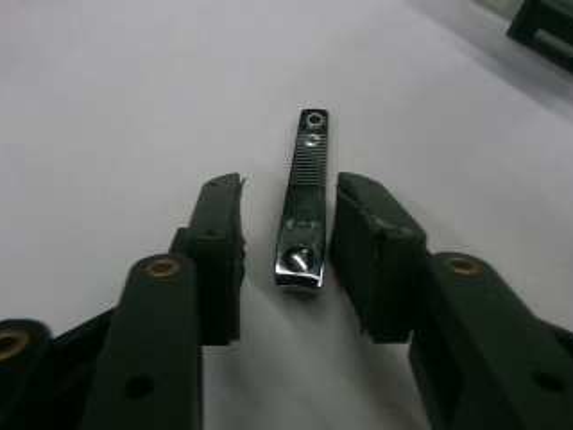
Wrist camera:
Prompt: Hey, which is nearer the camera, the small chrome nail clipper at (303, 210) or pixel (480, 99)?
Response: small chrome nail clipper at (303, 210)

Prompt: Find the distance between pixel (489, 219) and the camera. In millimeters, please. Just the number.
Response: 109

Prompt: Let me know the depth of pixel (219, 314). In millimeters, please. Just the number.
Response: 76

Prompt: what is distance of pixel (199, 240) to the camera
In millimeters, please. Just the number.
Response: 72

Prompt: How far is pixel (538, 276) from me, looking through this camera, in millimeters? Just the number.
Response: 102

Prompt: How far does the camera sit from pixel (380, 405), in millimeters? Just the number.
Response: 95

